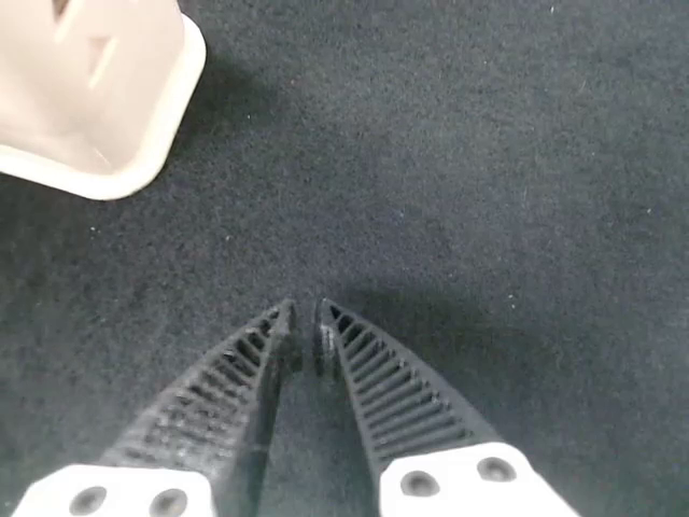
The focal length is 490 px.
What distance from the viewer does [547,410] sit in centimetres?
14.0

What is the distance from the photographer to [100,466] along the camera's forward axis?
0.077m

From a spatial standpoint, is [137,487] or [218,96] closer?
[137,487]

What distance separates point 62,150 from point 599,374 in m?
0.161

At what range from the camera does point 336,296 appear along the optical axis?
14.6cm

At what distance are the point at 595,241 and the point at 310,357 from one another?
0.095 metres

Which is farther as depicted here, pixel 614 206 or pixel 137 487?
pixel 614 206

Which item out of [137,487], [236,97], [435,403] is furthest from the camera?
[236,97]

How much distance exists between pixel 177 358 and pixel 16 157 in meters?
0.077

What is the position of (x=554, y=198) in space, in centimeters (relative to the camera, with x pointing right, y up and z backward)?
(6.8, 1.7, -15.5)

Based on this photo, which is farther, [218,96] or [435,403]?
[218,96]

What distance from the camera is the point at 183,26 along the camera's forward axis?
0.153 metres

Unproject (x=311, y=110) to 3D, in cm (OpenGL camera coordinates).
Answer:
(-0.9, 4.6, -16.2)

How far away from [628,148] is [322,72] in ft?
0.339

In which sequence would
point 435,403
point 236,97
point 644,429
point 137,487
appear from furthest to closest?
point 236,97 → point 644,429 → point 435,403 → point 137,487

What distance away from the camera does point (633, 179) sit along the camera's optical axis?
157 millimetres

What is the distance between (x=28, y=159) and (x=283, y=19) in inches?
3.70

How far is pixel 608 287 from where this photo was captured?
14.9 cm

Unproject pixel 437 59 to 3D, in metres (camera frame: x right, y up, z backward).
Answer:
(0.034, 0.065, -0.167)

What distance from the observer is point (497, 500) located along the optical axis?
7.3 cm

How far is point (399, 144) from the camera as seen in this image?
0.521 feet

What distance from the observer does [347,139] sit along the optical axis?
0.522 ft

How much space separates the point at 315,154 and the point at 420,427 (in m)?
0.096
